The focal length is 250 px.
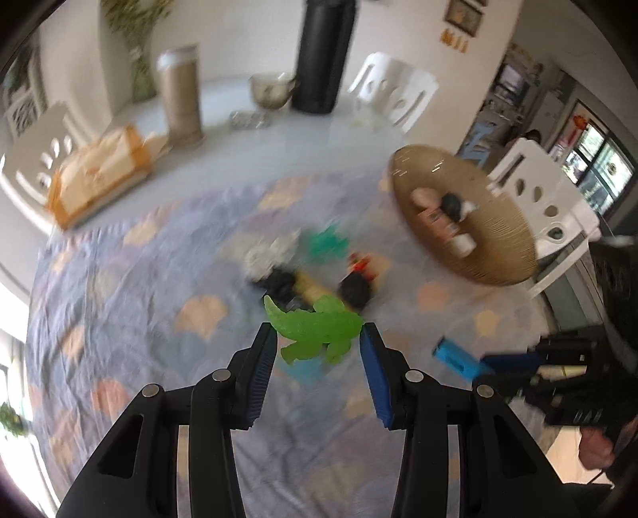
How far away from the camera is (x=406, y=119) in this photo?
23.62 inches

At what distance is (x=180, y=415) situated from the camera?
0.058 meters

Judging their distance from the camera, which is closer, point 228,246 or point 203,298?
point 203,298

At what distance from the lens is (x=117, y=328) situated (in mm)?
189

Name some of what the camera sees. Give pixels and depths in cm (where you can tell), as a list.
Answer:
- tan cylinder (180, 99): 28.6 cm
- black flask (323, 55): 36.8 cm
- small bowl (271, 89): 42.5 cm
- translucent green lizard toy (314, 328): 11.0 cm
- patterned cloth (132, 287): 21.6 cm
- orange-and-cream package (99, 167)

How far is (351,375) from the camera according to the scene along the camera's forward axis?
0.211 m

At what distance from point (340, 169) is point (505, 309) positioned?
0.340m

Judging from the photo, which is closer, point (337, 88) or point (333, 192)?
point (333, 192)

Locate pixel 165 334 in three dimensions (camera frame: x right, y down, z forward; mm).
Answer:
(-147, 67, 200)

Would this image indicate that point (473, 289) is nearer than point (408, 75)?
Yes

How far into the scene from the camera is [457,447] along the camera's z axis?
174mm

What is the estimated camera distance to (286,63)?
0.700m

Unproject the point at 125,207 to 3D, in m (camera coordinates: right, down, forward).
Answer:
(-0.281, -0.086, 0.275)

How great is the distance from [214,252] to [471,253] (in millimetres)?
362

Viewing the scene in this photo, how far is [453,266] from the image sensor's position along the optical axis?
0.241 metres

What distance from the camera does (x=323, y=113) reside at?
0.502 meters

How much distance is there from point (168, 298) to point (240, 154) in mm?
272

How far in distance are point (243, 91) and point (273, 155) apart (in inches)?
16.07
